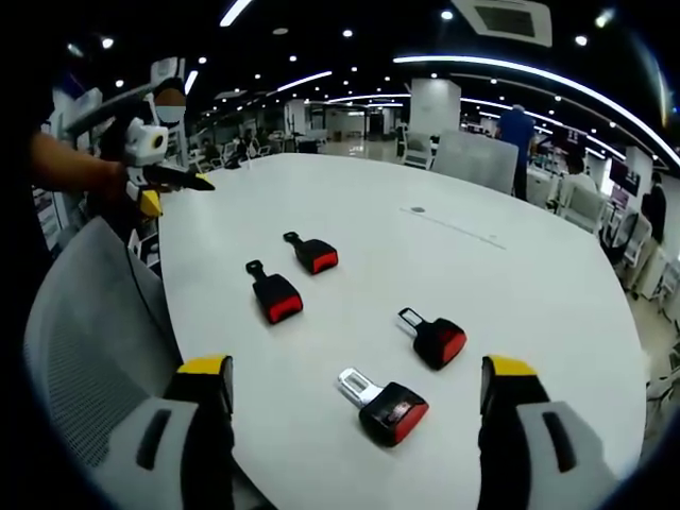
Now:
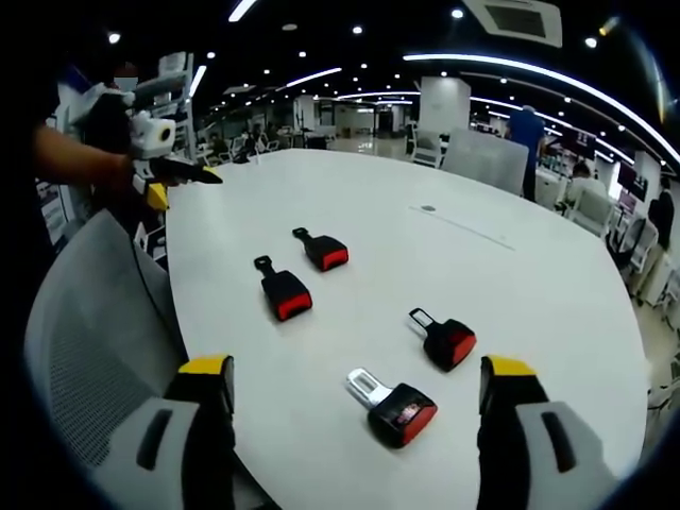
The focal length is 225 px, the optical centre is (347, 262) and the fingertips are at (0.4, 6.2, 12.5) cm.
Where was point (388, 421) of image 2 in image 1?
[379, 420]
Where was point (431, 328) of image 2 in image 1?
[421, 328]
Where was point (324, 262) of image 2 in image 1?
[314, 265]
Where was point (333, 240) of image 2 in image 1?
[323, 243]
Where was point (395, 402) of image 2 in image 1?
[386, 400]
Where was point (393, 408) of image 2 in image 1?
[384, 407]
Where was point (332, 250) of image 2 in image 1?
[322, 253]
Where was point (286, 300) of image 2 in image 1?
[277, 303]
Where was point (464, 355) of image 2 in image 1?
[455, 353]
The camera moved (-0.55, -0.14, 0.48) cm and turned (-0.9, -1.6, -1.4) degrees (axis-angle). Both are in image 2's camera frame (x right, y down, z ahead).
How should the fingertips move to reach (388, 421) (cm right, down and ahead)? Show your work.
Match in image 1: (379, 420)
Lens distortion: too large to triangulate
Estimated depth ~ 14.2 cm
Right of the camera ~ 3.2 cm
Down from the camera ~ 12.5 cm
Offset = (right, down, depth) - fingertips = (3.2, 12.5, 14.2) - (0.4, 6.2, 12.5) = (2.8, 6.3, 1.7) cm
Would the fingertips close on that exact spot? no
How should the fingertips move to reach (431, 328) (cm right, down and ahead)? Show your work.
Match in image 1: (421, 328)
Lens distortion: small
Corrected for the turn = (421, 328) rotated by (0.9, 1.6, 1.4) degrees = (426, 327)
Parallax in x = 426 - 431 = -5 px, too small to triangulate
Estimated depth ~ 23.1 cm
Right of the camera ~ 9.4 cm
Down from the camera ~ 7.5 cm
Offset = (right, down, depth) - fingertips = (9.4, 7.5, 23.1) - (0.4, 6.2, 12.5) = (9.0, 1.3, 10.6) cm
Would the fingertips close on that exact spot? no
